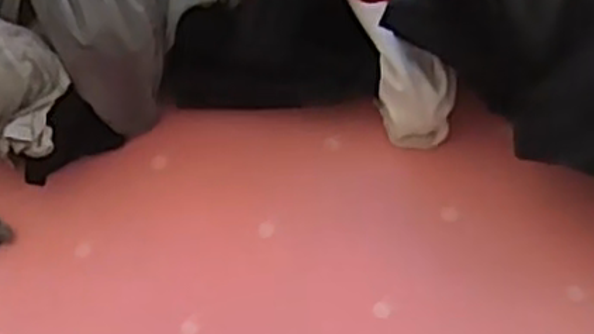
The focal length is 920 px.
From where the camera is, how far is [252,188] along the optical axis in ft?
3.517

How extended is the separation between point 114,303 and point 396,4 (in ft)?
1.479

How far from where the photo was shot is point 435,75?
105.0 cm

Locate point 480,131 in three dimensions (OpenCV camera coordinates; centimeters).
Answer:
(21.6, -4.2, 108.4)

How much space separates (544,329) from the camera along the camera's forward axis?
0.991 meters

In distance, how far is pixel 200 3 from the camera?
1.022 meters

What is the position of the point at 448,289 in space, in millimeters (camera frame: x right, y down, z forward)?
(165, 133, 1016)

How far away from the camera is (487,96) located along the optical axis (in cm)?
99.8

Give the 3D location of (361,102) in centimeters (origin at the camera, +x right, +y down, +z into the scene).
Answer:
(7.6, -7.7, 109.1)

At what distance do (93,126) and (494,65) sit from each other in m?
0.456

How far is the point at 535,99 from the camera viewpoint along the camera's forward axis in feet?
3.170

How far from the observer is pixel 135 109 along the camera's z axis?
41.76 inches

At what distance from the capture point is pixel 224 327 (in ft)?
3.315

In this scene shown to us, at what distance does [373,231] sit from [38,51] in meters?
0.422

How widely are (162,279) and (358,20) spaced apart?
1.217 ft

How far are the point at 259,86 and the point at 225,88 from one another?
4.0cm

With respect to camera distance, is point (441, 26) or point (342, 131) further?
point (342, 131)

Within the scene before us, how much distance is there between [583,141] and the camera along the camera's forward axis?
947 millimetres

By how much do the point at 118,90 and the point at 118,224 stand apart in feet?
0.507
